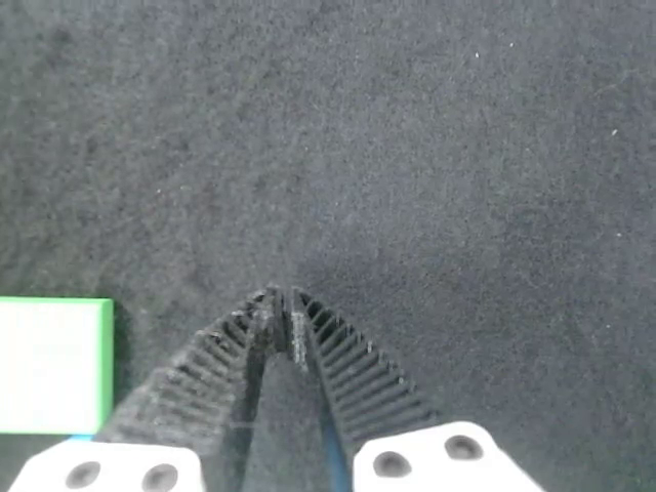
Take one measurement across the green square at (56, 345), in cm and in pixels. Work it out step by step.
Physical span ≈ 3.5 cm
Endpoints: (56, 298), (56, 434)
Span in pixels = 434 − 298 = 136 px
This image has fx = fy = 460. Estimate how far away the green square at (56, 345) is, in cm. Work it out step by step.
Depth = focal length × physical span ÷ span in pixels = 460 × 3.5 ÷ 136 = 11.8 cm
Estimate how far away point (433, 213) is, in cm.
13.6
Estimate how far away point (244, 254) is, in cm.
13.4
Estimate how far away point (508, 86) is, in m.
0.14
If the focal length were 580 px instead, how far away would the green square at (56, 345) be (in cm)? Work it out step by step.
Depth = focal length × physical span ÷ span in pixels = 580 × 3.5 ÷ 136 = 14.9 cm
